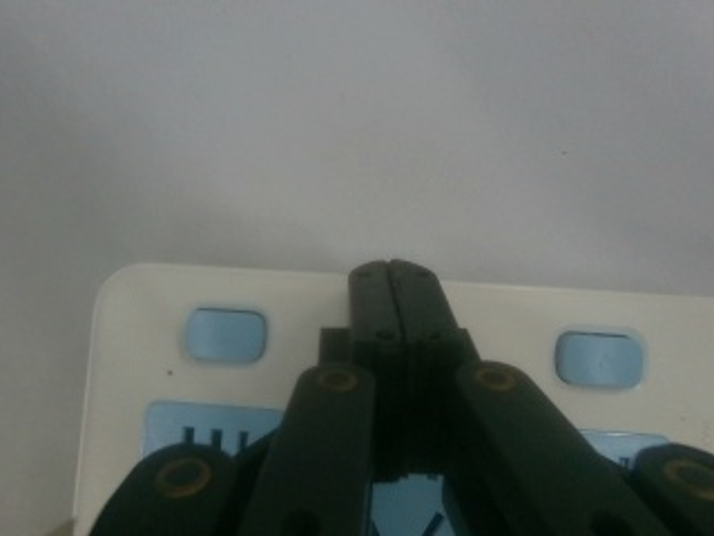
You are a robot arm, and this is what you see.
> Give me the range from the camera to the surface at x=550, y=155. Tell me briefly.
Around 5.6 inches.
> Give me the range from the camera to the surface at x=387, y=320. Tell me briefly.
Around 3.2 inches.
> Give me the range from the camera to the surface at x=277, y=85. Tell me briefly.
Around 5.6 inches.
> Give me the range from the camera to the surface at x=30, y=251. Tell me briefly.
Around 5.5 inches.
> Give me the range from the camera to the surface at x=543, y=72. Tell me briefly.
Around 5.7 inches.
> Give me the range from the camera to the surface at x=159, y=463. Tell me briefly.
Around 2.2 inches.
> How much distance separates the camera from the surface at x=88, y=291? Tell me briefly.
Depth: 5.5 inches.
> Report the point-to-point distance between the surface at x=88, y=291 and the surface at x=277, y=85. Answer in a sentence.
I'd say 3.2 inches.
